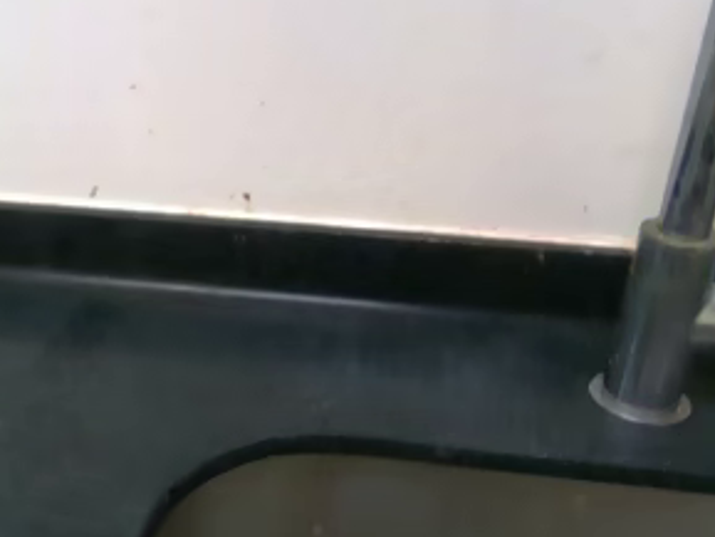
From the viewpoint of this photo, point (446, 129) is 18.6 in away.
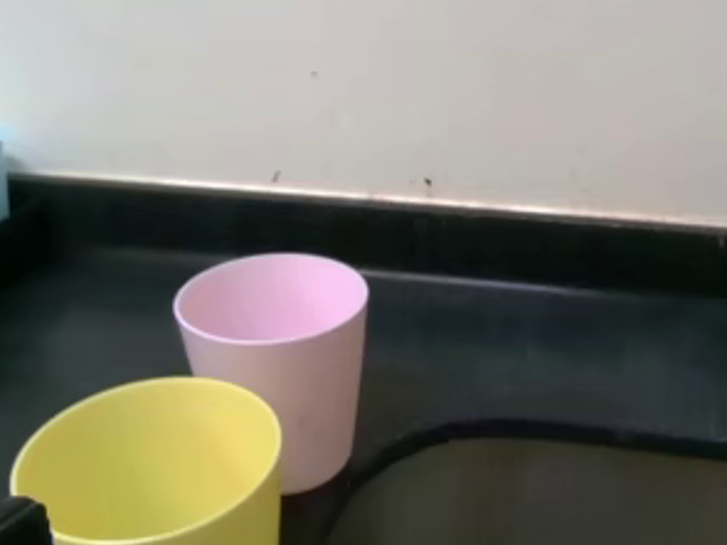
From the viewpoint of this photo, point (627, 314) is 17.8 in away.
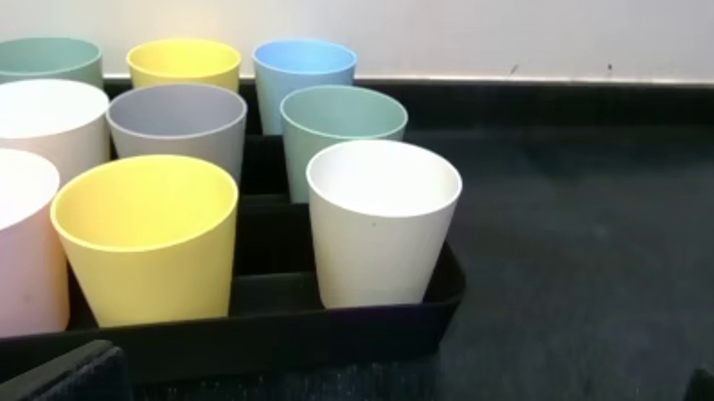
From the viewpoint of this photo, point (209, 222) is 11.0 in away.
